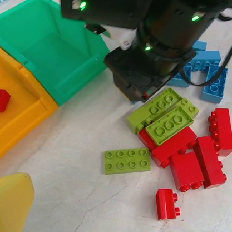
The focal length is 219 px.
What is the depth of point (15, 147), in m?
0.323
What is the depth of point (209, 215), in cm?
27.8
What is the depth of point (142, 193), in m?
0.292
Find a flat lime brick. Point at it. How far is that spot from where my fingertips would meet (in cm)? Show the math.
Where the fingertips would meet: at (141, 184), depth: about 9.3 cm
Flat lime brick: at (127, 160), depth: about 30.5 cm
Forward = object depth - fingertip depth = 30.5 - 9.3 = 21.2 cm
Right of the fingertips: about -1.8 cm
Down from the fingertips: about 4.7 cm
Distance = sqrt(forward^2 + right^2 + down^2) = sqrt(21.2^2 + (-1.8)^2 + 4.7^2) = 21.8 cm
